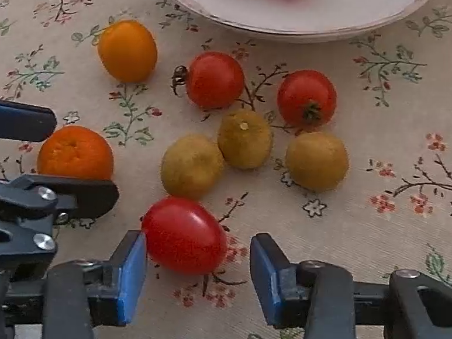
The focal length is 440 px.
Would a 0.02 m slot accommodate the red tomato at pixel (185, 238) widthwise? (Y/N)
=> N.
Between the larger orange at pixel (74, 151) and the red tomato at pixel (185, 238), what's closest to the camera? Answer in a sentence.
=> Between the larger orange at pixel (74, 151) and the red tomato at pixel (185, 238), the lens is nearest to the red tomato.
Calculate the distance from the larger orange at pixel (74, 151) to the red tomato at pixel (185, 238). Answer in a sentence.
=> The distance from the larger orange at pixel (74, 151) to the red tomato at pixel (185, 238) is 7.0 cm.
